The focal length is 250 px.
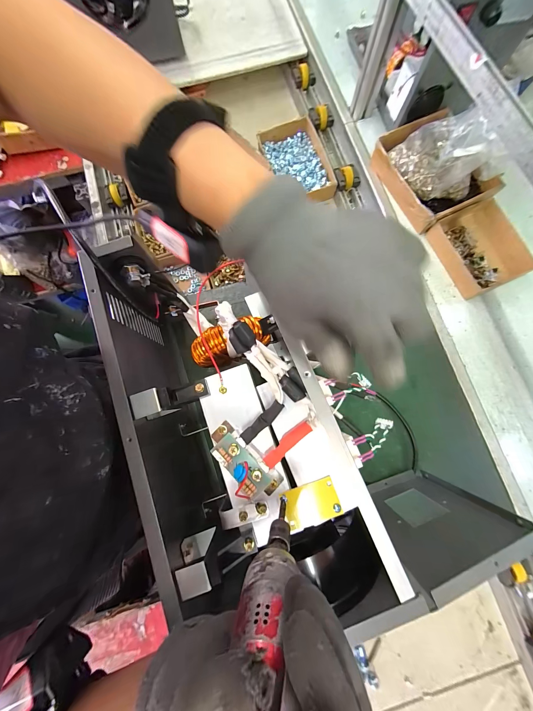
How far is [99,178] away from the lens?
0.65 m

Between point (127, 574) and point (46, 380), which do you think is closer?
point (46, 380)

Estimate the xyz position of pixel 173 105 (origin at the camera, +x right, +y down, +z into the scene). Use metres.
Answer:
(-0.052, -0.141, 0.140)

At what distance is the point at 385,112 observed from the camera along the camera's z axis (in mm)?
601

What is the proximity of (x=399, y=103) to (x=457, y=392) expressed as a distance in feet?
2.15

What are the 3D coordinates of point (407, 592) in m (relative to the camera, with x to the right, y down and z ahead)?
(0.124, 0.208, 0.218)

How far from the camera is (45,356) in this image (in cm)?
19.1

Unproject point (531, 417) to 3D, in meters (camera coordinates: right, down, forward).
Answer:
(0.503, 0.118, 0.473)

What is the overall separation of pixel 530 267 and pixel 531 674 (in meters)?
0.77

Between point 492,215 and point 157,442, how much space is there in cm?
78.6

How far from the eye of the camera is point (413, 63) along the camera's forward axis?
0.50m

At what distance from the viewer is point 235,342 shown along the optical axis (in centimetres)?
26.3

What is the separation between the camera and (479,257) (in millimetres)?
525

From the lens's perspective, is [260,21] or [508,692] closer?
[508,692]

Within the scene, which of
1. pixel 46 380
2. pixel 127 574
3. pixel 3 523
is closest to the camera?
pixel 3 523

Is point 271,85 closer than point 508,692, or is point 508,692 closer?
point 508,692

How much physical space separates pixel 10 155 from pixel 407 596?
1072 millimetres

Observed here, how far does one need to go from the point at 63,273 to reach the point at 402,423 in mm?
1213

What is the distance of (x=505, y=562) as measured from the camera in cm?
22.5

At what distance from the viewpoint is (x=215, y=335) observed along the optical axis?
332 millimetres

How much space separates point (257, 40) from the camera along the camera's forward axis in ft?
2.17

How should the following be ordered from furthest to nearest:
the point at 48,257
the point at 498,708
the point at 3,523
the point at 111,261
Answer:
1. the point at 48,257
2. the point at 498,708
3. the point at 111,261
4. the point at 3,523

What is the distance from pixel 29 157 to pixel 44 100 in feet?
2.30
